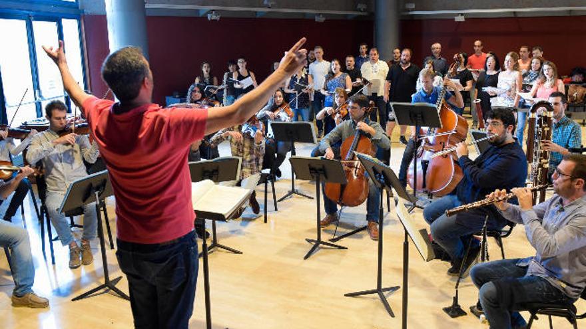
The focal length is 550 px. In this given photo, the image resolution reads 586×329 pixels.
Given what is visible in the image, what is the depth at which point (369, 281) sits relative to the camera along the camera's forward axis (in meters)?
4.67

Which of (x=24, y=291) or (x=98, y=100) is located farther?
(x=24, y=291)

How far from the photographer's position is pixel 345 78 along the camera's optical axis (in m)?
9.42

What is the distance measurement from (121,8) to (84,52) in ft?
6.04

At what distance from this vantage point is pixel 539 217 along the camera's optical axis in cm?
344

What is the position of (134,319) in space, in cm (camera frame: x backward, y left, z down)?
(-245, 70, 69)

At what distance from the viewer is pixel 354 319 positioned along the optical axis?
407 centimetres

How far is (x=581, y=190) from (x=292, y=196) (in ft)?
14.3

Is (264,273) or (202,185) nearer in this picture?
(202,185)

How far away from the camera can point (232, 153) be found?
20.7ft

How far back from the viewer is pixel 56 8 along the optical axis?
1027 cm

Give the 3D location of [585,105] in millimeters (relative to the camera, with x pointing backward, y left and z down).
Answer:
(-11453, -6060, -1227)

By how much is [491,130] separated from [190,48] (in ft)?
32.5

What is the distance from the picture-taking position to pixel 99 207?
14.7ft

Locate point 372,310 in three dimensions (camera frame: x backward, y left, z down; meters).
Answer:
(-4.21, -0.61, 1.11)

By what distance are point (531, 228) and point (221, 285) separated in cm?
259

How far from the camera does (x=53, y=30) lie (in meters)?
10.5

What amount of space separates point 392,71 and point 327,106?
1584 millimetres

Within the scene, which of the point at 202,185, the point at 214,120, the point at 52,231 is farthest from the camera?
the point at 52,231

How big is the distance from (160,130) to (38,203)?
5.84 m

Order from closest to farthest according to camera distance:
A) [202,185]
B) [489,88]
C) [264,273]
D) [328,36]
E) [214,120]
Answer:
[214,120] < [202,185] < [264,273] < [489,88] < [328,36]

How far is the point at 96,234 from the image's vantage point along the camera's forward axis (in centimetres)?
586

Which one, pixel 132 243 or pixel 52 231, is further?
pixel 52 231
